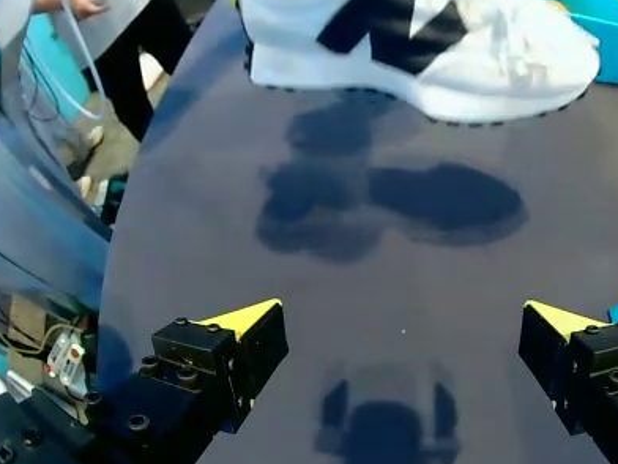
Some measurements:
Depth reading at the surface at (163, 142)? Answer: around 50.2 cm
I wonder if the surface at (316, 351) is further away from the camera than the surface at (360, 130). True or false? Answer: false
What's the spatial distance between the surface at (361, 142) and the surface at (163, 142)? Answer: around 32.7 cm
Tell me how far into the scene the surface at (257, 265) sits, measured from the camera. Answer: around 38.1 cm
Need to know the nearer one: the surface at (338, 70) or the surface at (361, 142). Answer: the surface at (338, 70)
